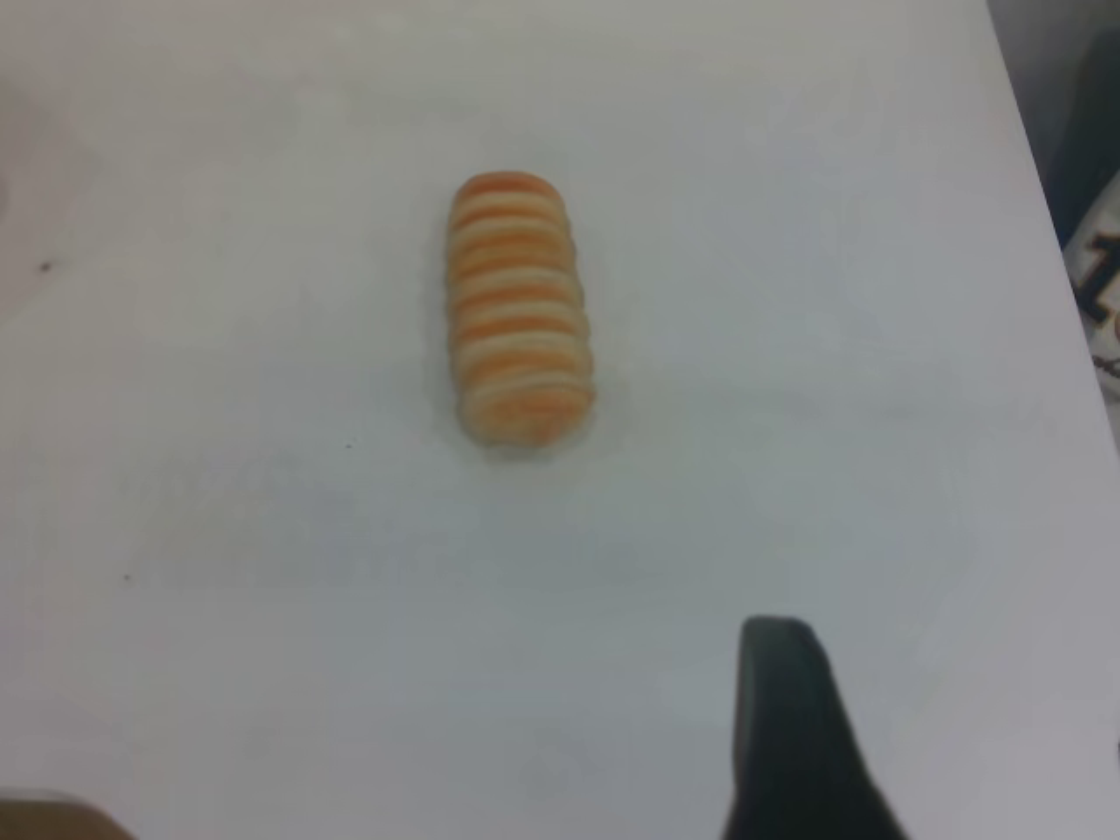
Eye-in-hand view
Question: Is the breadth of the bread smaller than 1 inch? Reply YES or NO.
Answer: NO

